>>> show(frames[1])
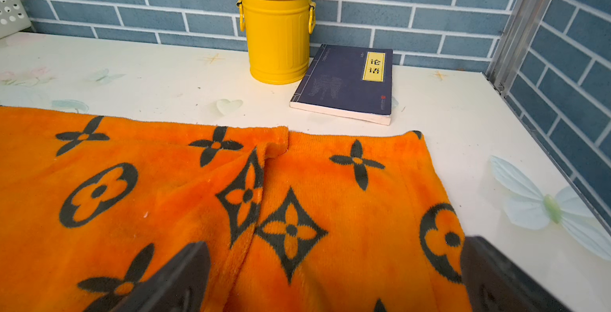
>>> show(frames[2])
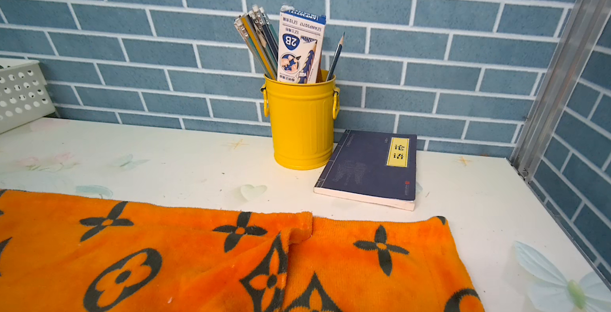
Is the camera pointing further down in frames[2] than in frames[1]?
No.
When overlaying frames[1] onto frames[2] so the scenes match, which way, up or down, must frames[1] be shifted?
Down.
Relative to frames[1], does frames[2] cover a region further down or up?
Up.
